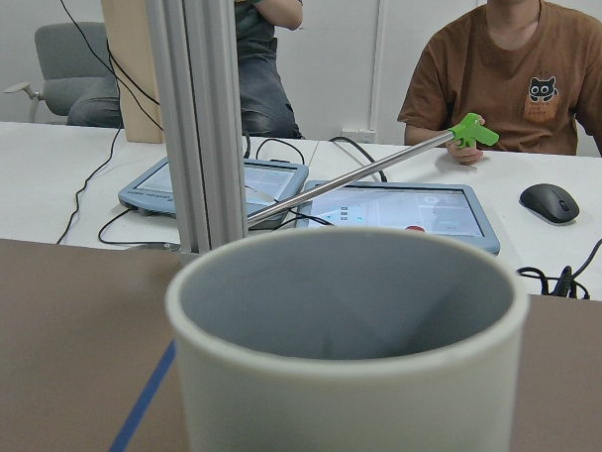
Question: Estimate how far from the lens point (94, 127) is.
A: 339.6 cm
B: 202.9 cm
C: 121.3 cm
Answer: C

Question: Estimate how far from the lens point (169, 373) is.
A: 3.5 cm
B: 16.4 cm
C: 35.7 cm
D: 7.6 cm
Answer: C

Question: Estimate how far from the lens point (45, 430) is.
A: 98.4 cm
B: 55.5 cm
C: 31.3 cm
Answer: C

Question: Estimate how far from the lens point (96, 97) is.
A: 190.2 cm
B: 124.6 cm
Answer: B

